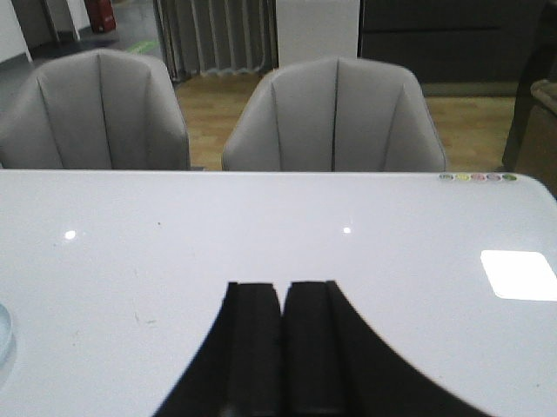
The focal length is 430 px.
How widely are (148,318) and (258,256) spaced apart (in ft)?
0.59

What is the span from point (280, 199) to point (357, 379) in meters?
0.71

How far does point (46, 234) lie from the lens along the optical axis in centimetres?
72.6

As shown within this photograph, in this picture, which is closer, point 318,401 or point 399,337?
point 318,401

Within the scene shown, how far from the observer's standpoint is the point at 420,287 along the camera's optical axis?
586 mm

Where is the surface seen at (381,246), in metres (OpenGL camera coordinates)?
(0.163, -0.074, -0.660)

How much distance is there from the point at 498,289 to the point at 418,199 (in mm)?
229

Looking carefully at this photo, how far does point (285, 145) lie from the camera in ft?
3.29

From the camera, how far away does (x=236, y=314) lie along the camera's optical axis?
0.10m

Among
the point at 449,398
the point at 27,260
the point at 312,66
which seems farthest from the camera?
the point at 312,66

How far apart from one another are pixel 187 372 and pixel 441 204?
2.405 feet

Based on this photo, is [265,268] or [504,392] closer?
[504,392]

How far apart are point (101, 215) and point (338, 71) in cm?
59.8

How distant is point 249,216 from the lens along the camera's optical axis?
741 mm

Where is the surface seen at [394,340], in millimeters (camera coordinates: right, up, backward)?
(142, -170, -514)

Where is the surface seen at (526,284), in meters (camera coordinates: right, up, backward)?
(0.339, -0.116, -0.583)

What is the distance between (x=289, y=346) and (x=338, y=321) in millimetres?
13

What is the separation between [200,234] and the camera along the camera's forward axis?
704mm

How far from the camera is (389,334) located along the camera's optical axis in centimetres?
52.2

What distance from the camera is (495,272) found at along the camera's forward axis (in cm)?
60.5

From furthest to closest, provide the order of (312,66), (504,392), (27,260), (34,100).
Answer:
(34,100)
(312,66)
(27,260)
(504,392)

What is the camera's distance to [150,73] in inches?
43.98
